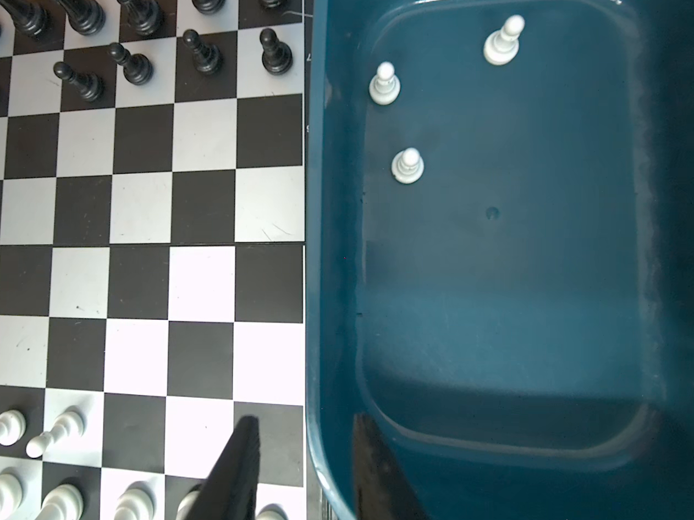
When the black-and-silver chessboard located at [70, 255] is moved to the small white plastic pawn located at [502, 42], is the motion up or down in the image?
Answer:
up
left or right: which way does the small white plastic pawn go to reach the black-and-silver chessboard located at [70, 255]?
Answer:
left
